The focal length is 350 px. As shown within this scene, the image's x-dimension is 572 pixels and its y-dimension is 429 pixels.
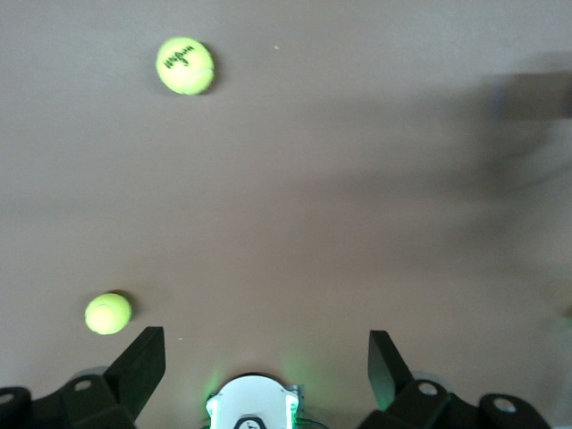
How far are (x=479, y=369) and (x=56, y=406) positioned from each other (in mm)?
844

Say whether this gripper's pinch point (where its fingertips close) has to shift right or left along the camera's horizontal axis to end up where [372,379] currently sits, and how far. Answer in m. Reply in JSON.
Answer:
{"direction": "right", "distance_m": 0.046}

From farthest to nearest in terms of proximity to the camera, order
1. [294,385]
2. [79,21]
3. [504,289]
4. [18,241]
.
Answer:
[294,385], [504,289], [18,241], [79,21]

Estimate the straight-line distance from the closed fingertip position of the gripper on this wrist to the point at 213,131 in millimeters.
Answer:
410

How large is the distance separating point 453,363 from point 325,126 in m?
0.572

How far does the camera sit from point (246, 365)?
0.691 meters

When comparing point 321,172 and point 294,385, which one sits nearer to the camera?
point 321,172

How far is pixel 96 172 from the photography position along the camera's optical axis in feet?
1.717

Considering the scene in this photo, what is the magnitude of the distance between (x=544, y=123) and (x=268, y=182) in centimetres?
44.7

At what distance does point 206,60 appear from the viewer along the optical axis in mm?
432

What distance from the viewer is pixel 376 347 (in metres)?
0.136

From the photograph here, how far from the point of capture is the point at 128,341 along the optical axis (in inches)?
25.54

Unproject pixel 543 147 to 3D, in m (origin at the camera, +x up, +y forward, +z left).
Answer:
(0.116, 0.558, -0.415)

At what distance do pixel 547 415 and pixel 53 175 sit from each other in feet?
3.744

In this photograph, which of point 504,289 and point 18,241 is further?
point 504,289

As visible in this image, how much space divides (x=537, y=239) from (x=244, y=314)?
21.79 inches

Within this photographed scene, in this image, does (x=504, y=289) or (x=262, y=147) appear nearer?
(x=262, y=147)

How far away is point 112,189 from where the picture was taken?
0.535 meters

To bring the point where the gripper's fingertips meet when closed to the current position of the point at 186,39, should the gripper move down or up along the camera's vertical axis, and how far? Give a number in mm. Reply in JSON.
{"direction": "up", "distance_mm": 285}

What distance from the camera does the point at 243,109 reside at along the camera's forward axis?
0.504m

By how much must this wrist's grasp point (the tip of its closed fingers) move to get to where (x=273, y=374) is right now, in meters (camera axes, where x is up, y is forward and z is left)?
(-0.255, 0.540, 0.022)

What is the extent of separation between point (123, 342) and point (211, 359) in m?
0.167

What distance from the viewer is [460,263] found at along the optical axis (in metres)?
0.633

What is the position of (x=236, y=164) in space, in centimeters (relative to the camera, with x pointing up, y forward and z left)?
(8.4, 53.4, 8.1)

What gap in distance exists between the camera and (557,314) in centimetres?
69.7

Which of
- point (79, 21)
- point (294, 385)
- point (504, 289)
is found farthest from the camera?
point (294, 385)

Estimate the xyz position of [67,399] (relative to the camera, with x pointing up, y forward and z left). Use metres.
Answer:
(-0.052, 0.099, 0.064)
